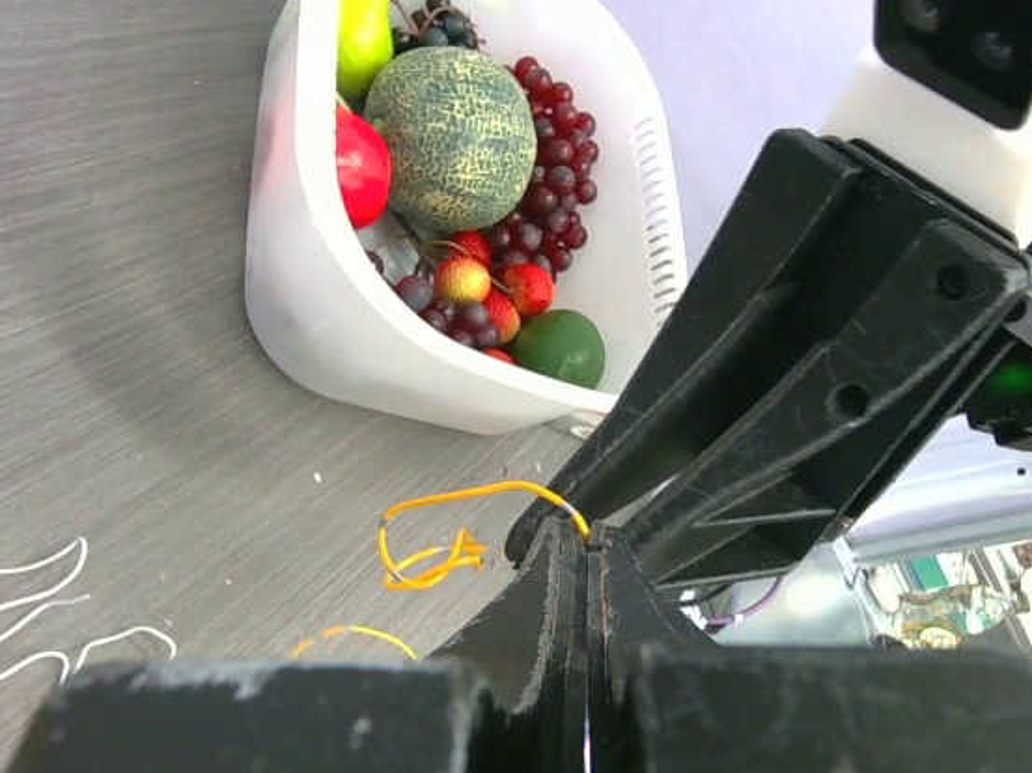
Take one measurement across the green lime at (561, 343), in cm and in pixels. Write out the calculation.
Physical size ≈ 6.1 cm
Opposite edges: (520, 330), (604, 357)
Apparent size = √((604 − 520)² + (357 − 330)²) = 88 px
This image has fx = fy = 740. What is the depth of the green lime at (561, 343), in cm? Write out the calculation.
Distance from the camera = focal length × physical size ÷ apparent size = 740 × 6.1 ÷ 88 = 51.3 cm
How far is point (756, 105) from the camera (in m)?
0.752
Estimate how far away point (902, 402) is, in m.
0.175
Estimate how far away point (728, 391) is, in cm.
19.0
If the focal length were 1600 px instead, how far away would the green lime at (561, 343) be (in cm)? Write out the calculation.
Distance from the camera = focal length × physical size ÷ apparent size = 1600 × 6.1 ÷ 88 = 110.9 cm
